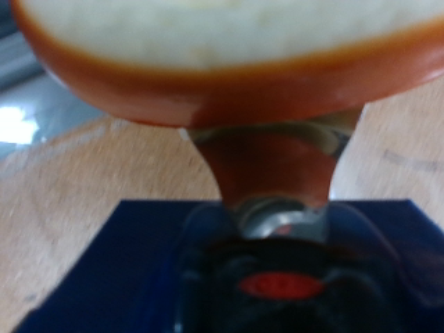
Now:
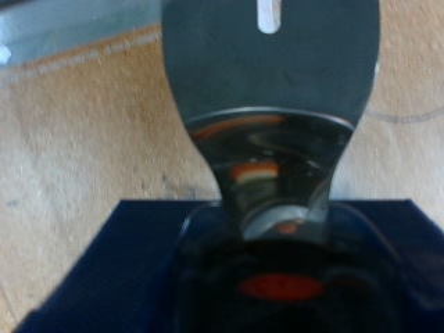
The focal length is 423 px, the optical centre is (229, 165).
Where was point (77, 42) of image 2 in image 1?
[82, 125]
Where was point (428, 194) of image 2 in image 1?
out of view
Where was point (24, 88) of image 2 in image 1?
[39, 173]
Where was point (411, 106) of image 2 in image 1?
out of view
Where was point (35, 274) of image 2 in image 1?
out of view
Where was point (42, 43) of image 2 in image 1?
[47, 130]
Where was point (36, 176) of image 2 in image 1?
[55, 264]
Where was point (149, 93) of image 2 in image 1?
[165, 165]
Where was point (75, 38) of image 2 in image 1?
[81, 121]
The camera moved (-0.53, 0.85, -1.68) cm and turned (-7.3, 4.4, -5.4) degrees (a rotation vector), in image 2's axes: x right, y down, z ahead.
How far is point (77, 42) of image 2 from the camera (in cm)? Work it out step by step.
Same point in image 1: (82, 125)
Lens distortion: small
With the camera's turn undone = (82, 125) rotated by (7.3, -4.4, 5.4) degrees = (48, 51)
Parallax in x = 48 - 77 = -29 px
Pixels from centre = 48 - 229 = -181 px
Depth = (focal length * move right - pixels from centre * move ahead) / parallax = (423 * (-0.53) - (-181) * (-1.68)) / (-29) = (-224.19 - 304.08) / (-29) = -528.27 / (-29) = 18.2 cm
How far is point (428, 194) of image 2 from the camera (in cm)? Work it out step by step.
Same point in image 1: out of view, so can't triangulate
Depth by eye: about 28.3 cm
